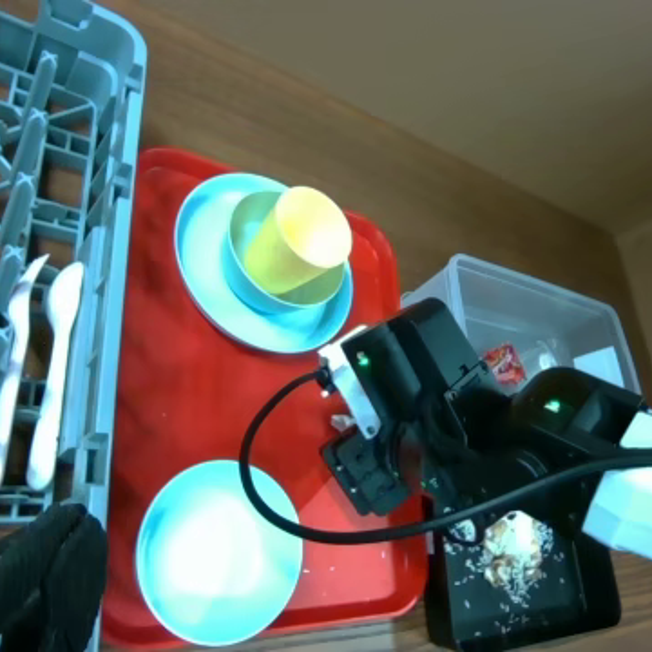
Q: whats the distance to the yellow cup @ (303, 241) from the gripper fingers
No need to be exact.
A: Looks like 40 cm.
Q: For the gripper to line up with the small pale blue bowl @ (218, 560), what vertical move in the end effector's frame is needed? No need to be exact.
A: Offset is 27 cm down.
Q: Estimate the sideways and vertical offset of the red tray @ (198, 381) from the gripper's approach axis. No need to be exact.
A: The sideways and vertical offset from the gripper's axis to the red tray @ (198, 381) is 15 cm to the left and 18 cm down.
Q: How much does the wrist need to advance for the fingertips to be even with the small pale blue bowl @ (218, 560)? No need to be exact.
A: Approximately 23 cm.
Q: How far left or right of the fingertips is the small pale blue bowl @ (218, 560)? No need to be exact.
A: Something like 12 cm to the left.
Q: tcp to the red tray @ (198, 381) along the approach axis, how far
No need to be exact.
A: I'd say 34 cm.
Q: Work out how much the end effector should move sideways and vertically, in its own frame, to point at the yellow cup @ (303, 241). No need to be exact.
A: Move 7 cm to the left and 8 cm down.
